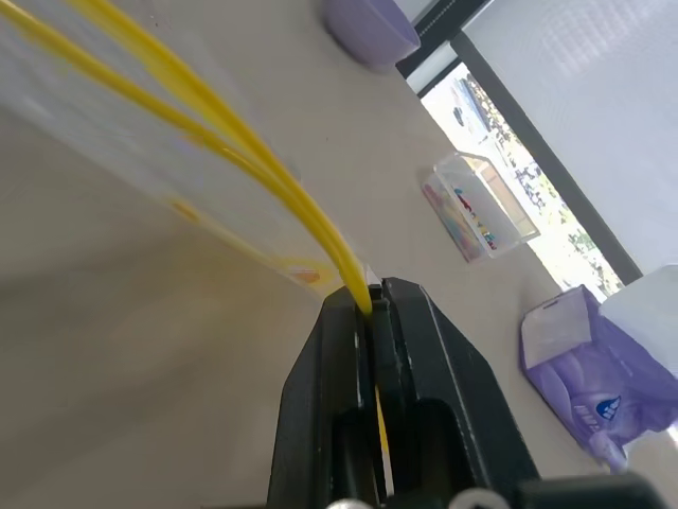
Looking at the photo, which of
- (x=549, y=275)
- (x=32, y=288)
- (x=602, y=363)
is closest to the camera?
(x=32, y=288)

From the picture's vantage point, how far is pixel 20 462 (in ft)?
0.299

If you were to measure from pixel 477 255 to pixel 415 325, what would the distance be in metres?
0.309

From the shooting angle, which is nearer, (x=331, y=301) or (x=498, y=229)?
(x=331, y=301)

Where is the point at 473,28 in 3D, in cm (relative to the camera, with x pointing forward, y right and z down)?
(69.7, 23.2, -38.3)

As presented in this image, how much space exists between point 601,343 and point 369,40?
338 mm

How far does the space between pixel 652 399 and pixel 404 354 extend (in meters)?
0.322

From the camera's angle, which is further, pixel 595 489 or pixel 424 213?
pixel 424 213

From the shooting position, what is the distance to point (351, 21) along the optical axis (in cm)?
41.0

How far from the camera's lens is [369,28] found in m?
0.405

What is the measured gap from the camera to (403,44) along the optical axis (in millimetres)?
412

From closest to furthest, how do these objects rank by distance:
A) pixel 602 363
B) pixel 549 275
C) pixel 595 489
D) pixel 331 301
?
pixel 595 489 → pixel 331 301 → pixel 602 363 → pixel 549 275

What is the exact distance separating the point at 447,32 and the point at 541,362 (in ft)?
1.895

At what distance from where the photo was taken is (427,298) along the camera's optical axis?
0.258 ft

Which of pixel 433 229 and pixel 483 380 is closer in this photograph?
pixel 483 380

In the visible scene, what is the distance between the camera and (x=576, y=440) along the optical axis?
316 millimetres

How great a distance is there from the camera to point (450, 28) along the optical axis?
67.1cm

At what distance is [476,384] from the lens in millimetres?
65

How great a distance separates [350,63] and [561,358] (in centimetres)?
33.2

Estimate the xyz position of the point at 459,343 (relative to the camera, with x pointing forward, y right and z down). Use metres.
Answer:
(0.070, 0.021, 0.015)

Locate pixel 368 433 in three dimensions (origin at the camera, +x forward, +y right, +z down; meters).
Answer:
(0.064, 0.005, 0.027)

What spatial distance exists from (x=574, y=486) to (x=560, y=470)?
11.64 inches

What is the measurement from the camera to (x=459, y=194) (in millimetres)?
378
